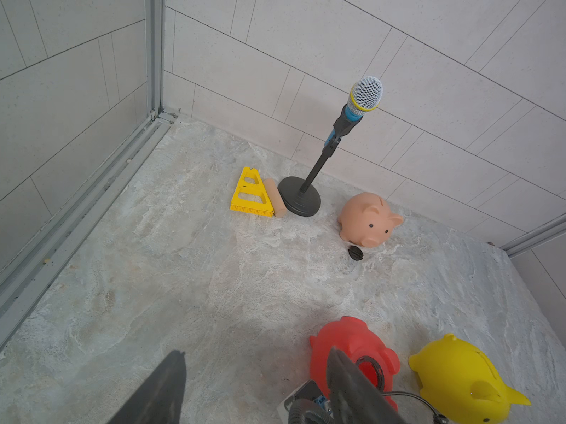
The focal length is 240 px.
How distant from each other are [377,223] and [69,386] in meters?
0.528

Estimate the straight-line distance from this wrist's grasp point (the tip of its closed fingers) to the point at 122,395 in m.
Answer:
0.272

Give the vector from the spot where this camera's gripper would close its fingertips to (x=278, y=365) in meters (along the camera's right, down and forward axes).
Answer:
(0.003, 0.155, 0.245)

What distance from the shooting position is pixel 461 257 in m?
0.711

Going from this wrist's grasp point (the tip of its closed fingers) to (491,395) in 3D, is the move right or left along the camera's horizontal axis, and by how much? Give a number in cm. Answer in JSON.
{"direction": "right", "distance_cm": 29.3}

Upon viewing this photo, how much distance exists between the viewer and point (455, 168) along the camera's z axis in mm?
696

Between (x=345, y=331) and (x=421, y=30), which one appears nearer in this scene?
(x=345, y=331)

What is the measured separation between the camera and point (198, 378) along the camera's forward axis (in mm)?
285

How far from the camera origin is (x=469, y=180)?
28.24 inches

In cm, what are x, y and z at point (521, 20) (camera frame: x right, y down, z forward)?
(41.9, -31.8, 48.9)

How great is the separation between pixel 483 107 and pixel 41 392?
884 millimetres

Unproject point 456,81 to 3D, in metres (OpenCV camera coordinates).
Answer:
(0.358, -0.255, 0.554)

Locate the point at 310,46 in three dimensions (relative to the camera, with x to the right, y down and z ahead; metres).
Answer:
(0.052, -0.320, 0.513)

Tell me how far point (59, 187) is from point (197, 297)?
11.43 inches

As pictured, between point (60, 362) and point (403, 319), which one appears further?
point (403, 319)

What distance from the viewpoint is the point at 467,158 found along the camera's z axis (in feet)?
2.214

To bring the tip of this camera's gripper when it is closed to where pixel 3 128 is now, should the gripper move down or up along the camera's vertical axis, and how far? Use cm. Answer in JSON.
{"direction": "up", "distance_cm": 14.9}

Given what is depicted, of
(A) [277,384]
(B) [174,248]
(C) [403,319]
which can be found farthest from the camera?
(C) [403,319]

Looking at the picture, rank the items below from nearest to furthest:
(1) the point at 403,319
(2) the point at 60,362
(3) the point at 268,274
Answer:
(2) the point at 60,362 < (3) the point at 268,274 < (1) the point at 403,319

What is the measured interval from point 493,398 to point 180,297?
1.483 ft

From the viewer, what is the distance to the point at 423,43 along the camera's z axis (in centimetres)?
51.3

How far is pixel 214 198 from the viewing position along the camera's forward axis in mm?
471

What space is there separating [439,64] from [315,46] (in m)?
0.254

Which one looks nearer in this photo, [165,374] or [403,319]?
[165,374]

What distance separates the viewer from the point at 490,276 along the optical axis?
714mm

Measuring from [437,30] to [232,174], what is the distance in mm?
473

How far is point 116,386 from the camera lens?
246mm
